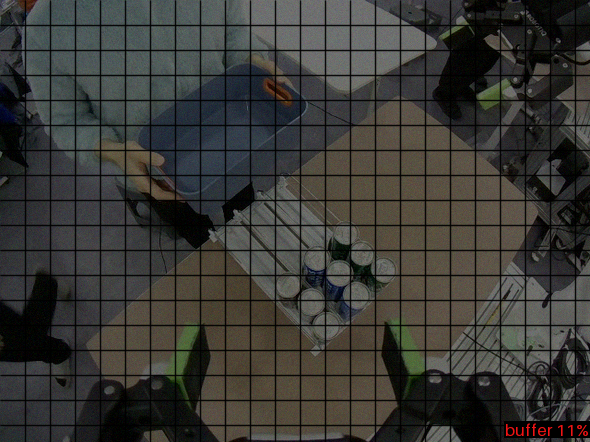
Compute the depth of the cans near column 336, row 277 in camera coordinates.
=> 61.5 centimetres
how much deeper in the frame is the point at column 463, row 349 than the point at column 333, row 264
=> 18.1 centimetres
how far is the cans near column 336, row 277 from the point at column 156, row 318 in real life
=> 43.5 centimetres
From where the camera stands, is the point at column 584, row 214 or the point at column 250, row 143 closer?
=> the point at column 250, row 143
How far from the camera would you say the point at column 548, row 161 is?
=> 175.7 centimetres
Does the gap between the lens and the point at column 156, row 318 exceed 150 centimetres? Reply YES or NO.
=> NO
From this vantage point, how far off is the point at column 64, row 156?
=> 199.6 centimetres
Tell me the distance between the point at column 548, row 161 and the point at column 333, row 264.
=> 204.8 centimetres
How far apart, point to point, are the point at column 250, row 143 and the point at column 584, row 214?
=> 236.8 centimetres
